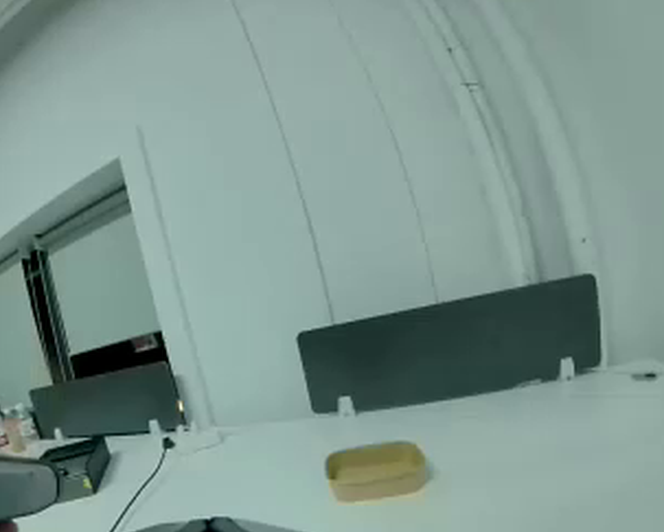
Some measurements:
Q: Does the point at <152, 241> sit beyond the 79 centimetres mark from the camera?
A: Yes
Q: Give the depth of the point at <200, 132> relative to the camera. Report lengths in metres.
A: 1.062 metres
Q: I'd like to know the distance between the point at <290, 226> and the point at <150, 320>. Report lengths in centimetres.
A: 70.0 centimetres
